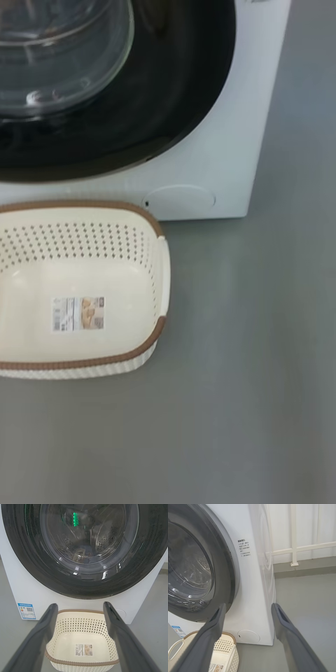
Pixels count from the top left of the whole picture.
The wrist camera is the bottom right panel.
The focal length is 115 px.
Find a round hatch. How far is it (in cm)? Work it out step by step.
Position in the image: (248, 636)
Edges: (238, 636), (259, 637)
Size in pixels = sqrt((259 - 238)**2 + (637 - 636)**2) = 21 px
Physical size ~ 9.5 cm
Distance = focal length * physical size / size in pixels = 115 * 9.5 / 21 = 52.0 cm
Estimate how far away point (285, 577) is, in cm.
98.0
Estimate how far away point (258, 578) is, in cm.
34.4
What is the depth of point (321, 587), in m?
0.827
